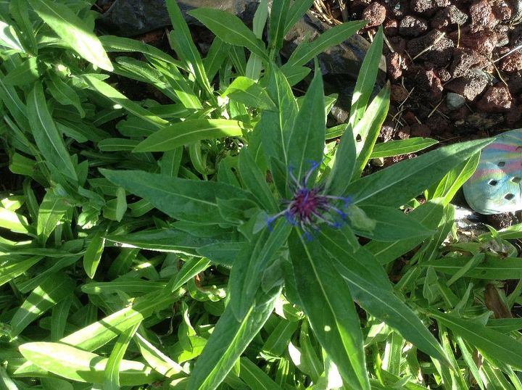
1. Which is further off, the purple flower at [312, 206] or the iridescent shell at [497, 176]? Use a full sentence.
Looking at the purple flower at [312, 206] and the iridescent shell at [497, 176], the one further back is the iridescent shell.
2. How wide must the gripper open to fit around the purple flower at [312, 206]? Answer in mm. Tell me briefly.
Measured across, the purple flower at [312, 206] comes to 54 millimetres.
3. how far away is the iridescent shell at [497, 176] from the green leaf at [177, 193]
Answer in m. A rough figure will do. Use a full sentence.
The green leaf at [177, 193] and the iridescent shell at [497, 176] sit about 0.56 metres from each other.
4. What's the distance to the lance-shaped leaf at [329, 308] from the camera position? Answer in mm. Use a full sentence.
From the viewpoint of this photo, the lance-shaped leaf at [329, 308] is 510 millimetres away.
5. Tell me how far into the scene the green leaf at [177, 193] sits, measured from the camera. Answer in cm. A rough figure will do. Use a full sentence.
The camera is separated from the green leaf at [177, 193] by 52 centimetres.
